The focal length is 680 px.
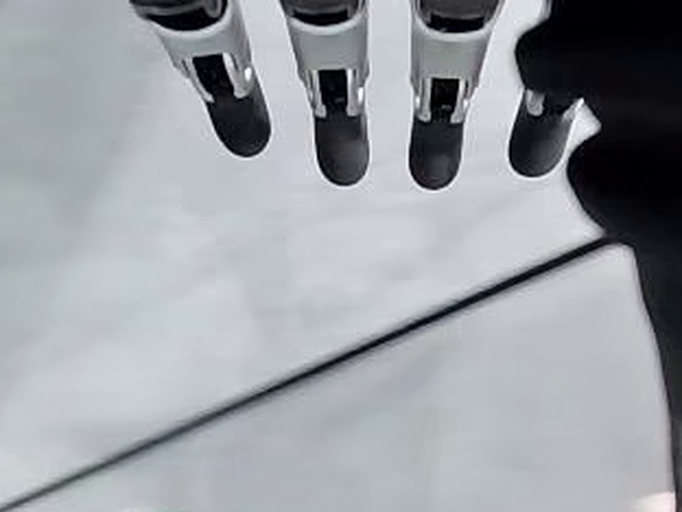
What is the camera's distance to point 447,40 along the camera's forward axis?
0.449 feet

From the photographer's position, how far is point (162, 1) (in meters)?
0.117

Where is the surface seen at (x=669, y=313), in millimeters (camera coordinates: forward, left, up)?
(73, -37, -6)

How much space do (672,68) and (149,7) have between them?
0.092 meters

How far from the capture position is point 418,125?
167 millimetres

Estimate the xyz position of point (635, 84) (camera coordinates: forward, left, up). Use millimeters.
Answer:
(60, -27, 16)

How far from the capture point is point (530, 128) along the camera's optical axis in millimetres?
152

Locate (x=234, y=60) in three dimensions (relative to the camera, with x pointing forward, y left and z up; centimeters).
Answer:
(14.5, 2.1, 4.0)

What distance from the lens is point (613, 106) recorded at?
0.210 feet

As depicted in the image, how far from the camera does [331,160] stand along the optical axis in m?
0.182

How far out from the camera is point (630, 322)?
24.0cm

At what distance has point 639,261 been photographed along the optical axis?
0.241 feet

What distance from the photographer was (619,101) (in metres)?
0.063
